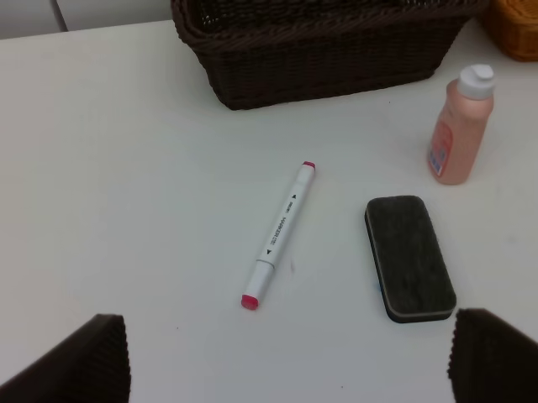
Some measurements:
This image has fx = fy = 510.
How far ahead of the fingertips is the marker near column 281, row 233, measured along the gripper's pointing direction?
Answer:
0.302 meters
